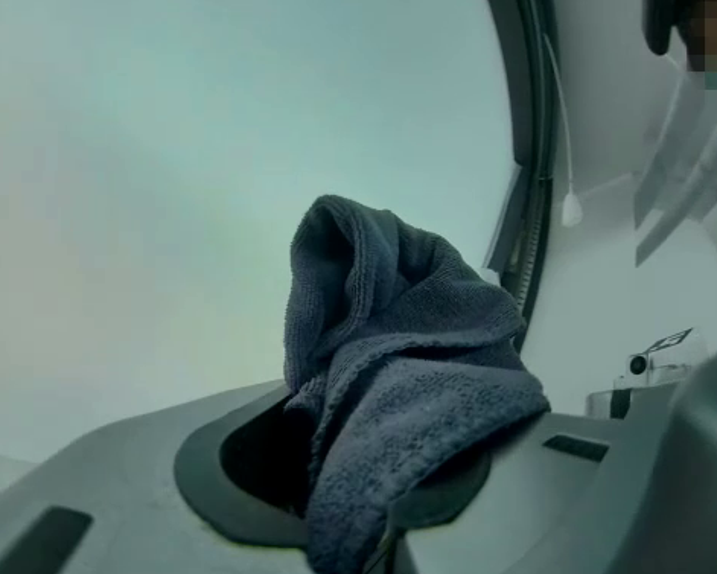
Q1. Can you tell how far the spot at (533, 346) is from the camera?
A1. 46.4 cm

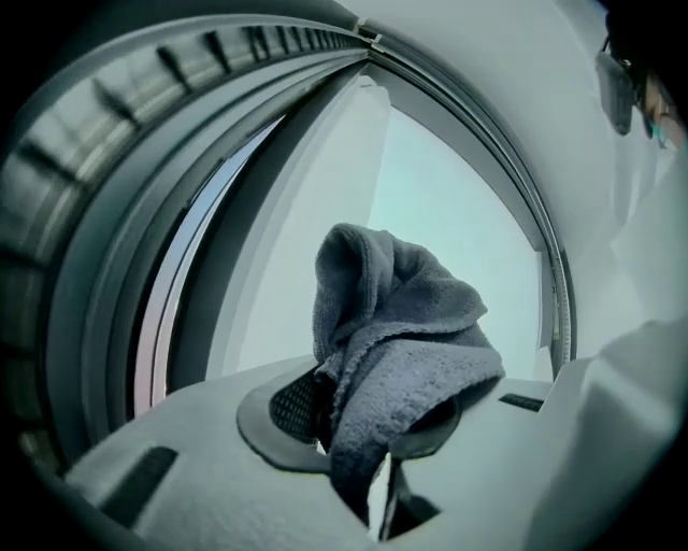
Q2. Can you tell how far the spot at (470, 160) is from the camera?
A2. 25.4 cm

